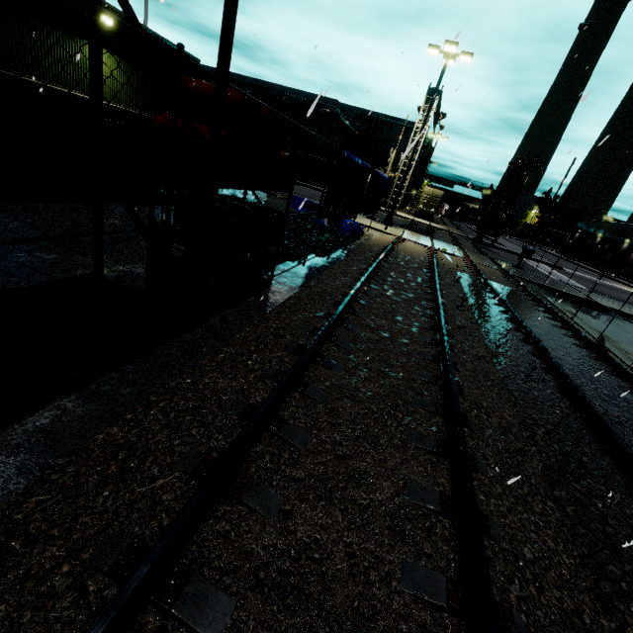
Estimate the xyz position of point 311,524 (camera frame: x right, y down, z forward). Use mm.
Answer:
(-43, 1638, 2490)

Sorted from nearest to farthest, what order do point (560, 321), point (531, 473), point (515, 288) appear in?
point (531, 473), point (560, 321), point (515, 288)

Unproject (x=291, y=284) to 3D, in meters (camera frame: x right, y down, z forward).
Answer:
(-0.60, -0.77, 7.56)

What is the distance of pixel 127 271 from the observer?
581 centimetres

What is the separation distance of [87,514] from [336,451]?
2.06 m

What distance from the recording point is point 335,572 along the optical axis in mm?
2242

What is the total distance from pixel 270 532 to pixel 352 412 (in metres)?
1.71

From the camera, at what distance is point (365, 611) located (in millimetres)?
2084

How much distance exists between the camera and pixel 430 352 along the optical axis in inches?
232

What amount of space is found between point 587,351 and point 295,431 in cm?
956

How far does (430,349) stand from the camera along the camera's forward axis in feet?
19.7

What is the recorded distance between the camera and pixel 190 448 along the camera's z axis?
2781 millimetres

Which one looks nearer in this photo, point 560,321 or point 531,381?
point 531,381

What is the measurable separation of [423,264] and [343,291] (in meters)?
7.45

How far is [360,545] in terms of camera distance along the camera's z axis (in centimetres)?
245

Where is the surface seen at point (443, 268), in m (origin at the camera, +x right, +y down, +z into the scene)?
(5.70, -2.15, 14.20)

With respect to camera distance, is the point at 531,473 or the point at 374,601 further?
the point at 531,473

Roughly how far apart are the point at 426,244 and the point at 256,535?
2044 cm

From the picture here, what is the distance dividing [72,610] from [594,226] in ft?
274

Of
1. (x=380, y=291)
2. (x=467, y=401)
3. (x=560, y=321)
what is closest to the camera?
(x=467, y=401)

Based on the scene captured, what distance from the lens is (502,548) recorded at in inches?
108

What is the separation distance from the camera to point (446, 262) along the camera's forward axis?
16.4 m

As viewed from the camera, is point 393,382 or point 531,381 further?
point 531,381
